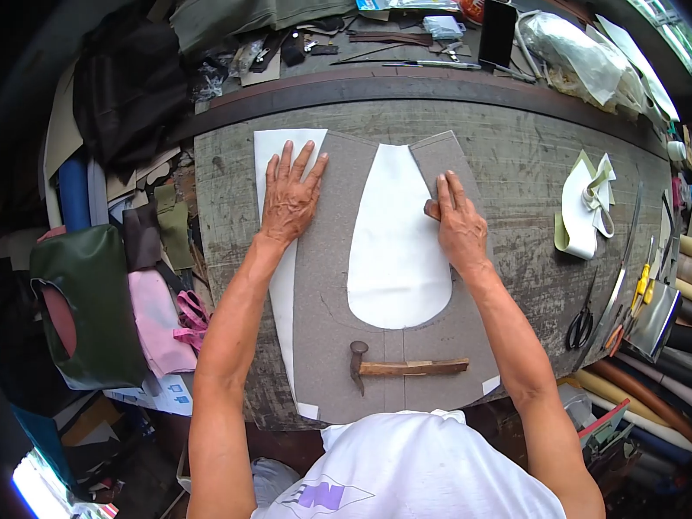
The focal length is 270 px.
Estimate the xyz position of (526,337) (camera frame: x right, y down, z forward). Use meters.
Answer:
(0.259, 0.111, 0.305)

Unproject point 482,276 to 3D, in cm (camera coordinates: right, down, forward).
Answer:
(20.5, 2.4, 36.4)

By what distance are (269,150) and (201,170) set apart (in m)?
0.140

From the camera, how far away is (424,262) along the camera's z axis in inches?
17.44

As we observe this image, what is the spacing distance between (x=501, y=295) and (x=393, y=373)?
0.248 m

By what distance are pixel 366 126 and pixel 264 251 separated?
0.262 meters

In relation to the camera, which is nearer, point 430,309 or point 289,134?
point 289,134

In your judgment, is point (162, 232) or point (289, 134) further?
point (162, 232)

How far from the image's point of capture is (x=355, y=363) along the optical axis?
17.95 inches

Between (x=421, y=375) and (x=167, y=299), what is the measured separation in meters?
0.539

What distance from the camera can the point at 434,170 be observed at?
413 mm

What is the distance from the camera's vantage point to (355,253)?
44.7cm

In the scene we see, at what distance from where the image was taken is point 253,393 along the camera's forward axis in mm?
498

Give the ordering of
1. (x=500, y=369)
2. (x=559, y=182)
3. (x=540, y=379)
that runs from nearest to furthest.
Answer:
(x=540, y=379) < (x=500, y=369) < (x=559, y=182)

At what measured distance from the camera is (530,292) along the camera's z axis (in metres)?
0.455

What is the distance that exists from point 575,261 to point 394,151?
47.1cm

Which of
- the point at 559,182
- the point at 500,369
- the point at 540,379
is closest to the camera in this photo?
the point at 540,379

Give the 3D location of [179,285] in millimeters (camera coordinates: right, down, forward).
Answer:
(-349, 48, 474)

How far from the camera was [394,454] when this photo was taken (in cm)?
26.3

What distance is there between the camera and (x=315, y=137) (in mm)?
413

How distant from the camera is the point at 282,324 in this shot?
468 mm

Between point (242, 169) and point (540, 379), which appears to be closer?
point (540, 379)

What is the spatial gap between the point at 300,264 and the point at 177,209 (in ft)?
0.921
